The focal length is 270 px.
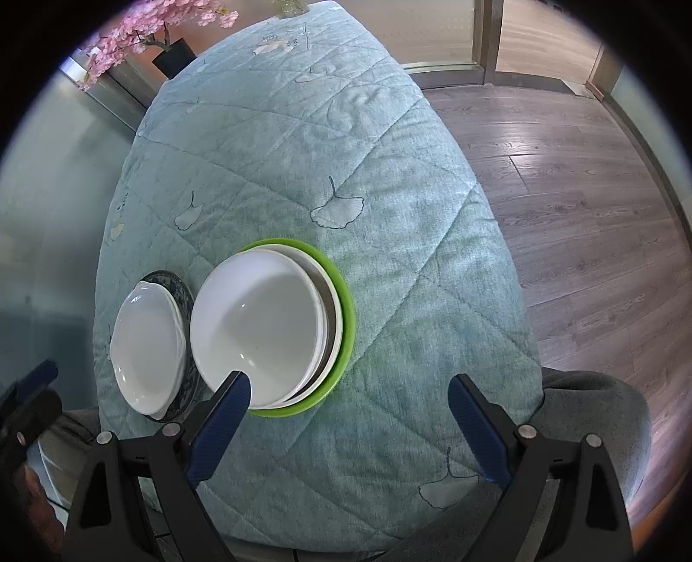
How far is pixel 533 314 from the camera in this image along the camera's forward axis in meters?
0.61

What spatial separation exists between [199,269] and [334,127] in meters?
0.22

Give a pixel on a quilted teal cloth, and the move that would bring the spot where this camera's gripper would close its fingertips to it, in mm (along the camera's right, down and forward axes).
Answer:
(389, 215), offset (35, -109, 94)

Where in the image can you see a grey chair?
[606,415]

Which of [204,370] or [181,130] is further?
[181,130]

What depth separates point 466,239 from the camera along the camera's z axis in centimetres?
20.2

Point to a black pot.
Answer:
(172, 56)

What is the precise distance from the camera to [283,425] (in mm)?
208

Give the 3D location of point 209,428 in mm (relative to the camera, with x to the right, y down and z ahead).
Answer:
(-45, 42, 70)

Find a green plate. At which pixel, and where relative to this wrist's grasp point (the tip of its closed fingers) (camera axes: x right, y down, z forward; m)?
(346, 311), offset (-0.002, -0.028, 0.036)

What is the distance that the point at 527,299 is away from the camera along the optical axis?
0.62 metres

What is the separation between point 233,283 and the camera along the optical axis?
0.18 metres

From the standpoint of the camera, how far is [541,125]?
27.76 inches

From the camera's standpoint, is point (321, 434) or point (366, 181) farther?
point (366, 181)

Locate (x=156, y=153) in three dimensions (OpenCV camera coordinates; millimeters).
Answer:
(-368, -278, 353)

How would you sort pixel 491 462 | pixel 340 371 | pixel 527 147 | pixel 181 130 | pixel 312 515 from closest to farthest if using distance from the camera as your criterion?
pixel 491 462 → pixel 340 371 → pixel 312 515 → pixel 181 130 → pixel 527 147

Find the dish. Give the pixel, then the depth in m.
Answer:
(146, 341), 0.250 m

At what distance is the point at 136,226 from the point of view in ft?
1.04

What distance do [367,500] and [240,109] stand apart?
52.3cm

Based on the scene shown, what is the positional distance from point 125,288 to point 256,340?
0.29 meters

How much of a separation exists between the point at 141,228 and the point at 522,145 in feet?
3.76

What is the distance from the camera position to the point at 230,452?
21.3cm
